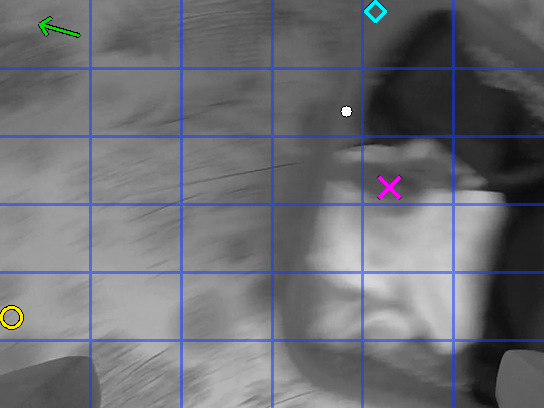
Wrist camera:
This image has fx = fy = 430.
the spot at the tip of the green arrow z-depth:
11 in
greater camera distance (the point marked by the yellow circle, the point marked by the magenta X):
the point marked by the magenta X
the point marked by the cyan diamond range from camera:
10 in
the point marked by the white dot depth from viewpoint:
9 in
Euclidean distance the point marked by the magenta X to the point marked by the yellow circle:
9 in
